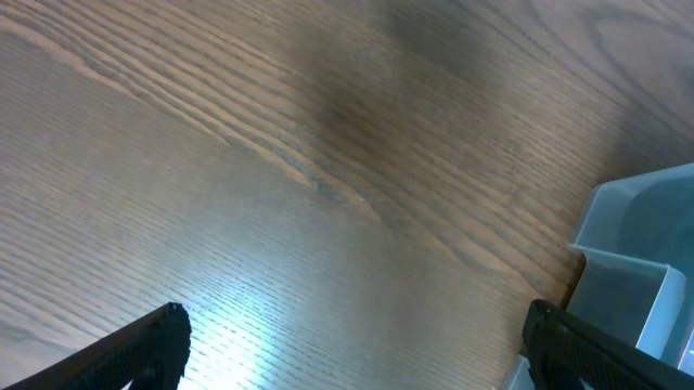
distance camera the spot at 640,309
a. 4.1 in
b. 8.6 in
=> b
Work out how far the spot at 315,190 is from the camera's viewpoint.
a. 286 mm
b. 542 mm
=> a
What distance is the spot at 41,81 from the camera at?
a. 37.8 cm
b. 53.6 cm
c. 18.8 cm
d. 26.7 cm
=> d
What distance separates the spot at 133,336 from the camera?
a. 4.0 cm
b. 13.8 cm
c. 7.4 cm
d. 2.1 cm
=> c
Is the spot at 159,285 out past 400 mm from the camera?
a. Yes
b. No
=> b
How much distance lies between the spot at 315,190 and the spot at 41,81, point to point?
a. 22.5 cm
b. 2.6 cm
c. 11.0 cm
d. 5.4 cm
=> a
